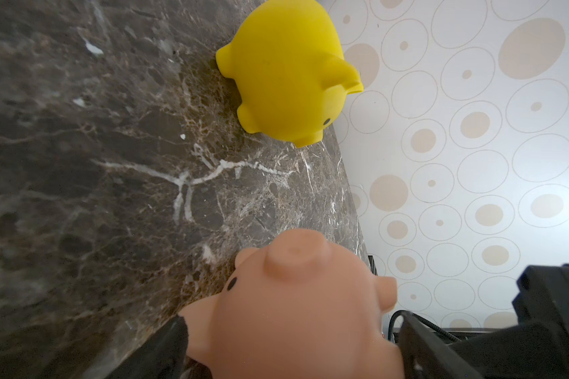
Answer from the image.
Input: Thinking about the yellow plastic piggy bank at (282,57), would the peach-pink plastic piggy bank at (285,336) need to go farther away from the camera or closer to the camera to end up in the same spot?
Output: Farther.
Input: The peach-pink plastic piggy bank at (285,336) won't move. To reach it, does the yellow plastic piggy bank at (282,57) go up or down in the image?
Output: Down.
